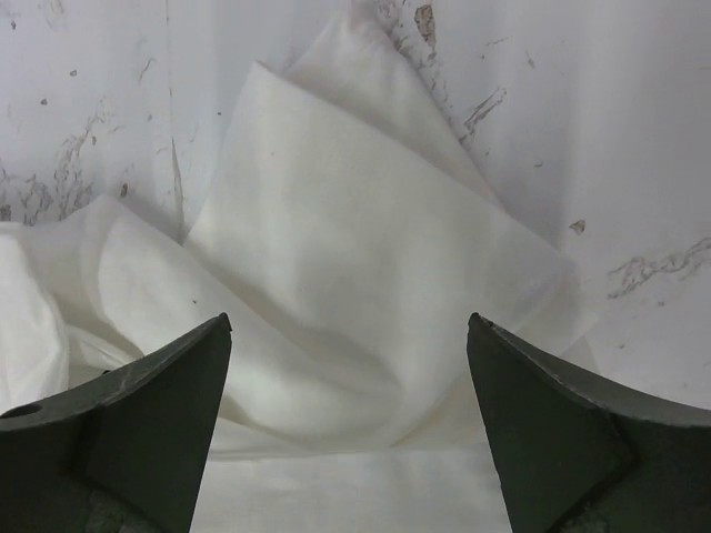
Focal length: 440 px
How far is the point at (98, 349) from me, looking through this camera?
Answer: Approximately 194 mm
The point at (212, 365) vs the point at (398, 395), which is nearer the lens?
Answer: The point at (212, 365)
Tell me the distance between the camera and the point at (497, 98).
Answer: Approximately 161 mm
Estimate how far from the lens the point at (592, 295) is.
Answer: Approximately 166 mm
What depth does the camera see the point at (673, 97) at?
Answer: Approximately 148 mm
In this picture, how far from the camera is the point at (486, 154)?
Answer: Approximately 166 mm
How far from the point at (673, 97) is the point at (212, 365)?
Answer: Approximately 177 mm
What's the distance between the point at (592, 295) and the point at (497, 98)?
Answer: Approximately 84 mm
